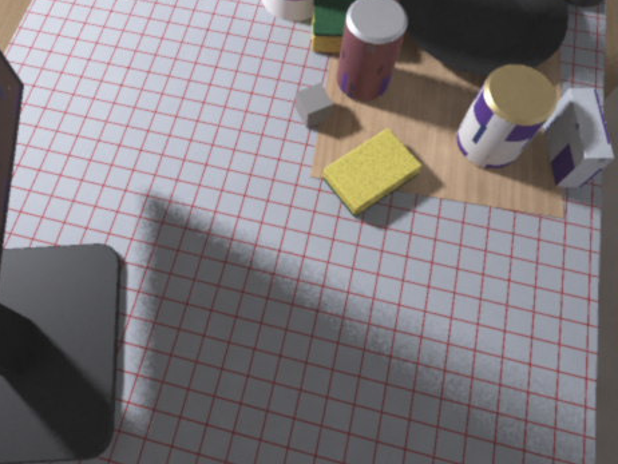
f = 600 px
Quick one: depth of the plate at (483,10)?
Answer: Around 0.792 metres.
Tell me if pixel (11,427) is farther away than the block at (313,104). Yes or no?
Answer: No.
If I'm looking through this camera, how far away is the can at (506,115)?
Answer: Around 0.616 metres.
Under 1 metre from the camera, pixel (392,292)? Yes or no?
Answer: Yes.
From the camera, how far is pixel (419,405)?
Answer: Around 0.624 metres.
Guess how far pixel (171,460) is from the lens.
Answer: Around 0.591 metres.
